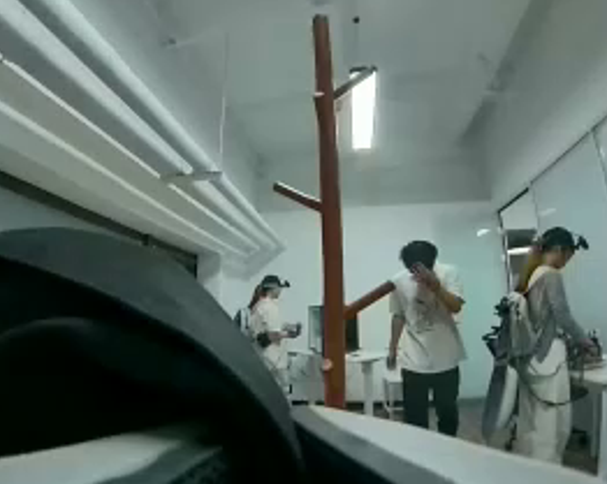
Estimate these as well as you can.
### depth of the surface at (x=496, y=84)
The z-distance from the camera to the surface at (x=496, y=84) is 3.59 m.

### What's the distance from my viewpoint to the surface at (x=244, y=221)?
The camera sees the surface at (x=244, y=221) at a depth of 3.28 m.

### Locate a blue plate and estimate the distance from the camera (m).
This photo doesn't show any blue plate.

